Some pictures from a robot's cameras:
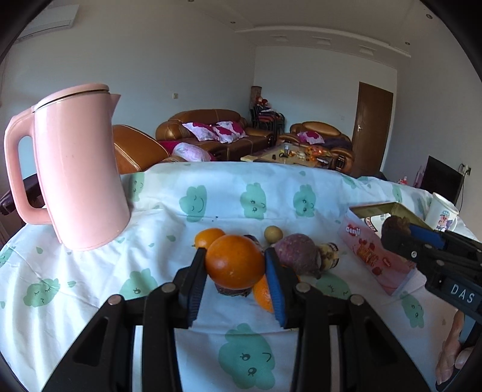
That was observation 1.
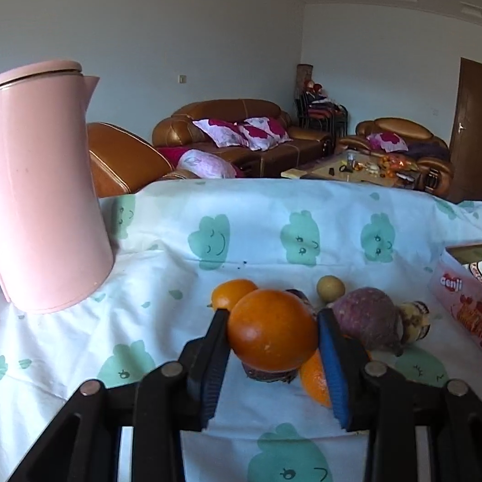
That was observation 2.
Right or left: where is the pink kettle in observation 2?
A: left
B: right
A
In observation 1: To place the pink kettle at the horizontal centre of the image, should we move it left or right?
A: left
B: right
B
